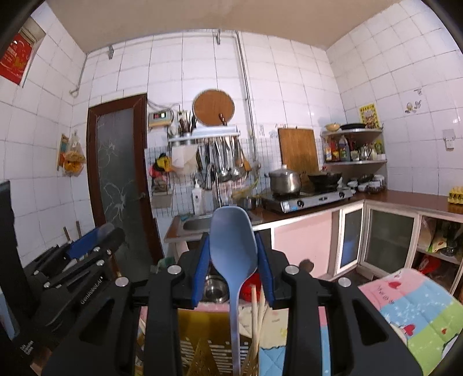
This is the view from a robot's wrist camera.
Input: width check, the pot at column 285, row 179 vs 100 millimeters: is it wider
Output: yes
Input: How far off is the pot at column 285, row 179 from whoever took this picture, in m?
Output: 1.207 meters
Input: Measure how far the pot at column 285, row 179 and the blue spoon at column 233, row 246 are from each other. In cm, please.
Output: 116.2 centimeters
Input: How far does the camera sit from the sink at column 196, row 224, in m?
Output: 1.119 meters
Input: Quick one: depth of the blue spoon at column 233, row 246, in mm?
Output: 110 millimeters
